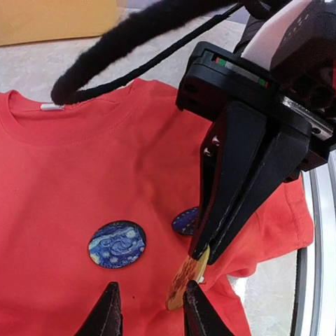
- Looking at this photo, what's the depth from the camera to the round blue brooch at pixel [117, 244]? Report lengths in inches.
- 7.3 in
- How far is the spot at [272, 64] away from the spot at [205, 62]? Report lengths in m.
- 0.039 m
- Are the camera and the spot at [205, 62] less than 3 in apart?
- No
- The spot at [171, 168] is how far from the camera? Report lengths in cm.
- 22.8 cm
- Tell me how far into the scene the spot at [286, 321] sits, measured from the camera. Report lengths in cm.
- 15.9 cm
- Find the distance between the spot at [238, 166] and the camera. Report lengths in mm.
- 108 mm
